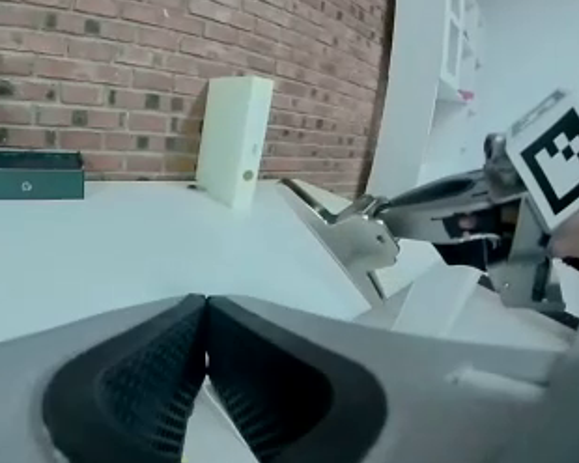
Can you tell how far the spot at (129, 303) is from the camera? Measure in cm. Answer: 31.0
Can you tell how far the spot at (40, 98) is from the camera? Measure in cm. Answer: 42.8
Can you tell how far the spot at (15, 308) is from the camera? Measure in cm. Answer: 22.3
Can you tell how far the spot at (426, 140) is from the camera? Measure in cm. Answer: 124.2
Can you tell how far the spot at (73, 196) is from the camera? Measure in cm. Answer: 48.1
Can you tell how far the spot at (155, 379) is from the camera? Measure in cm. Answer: 7.9
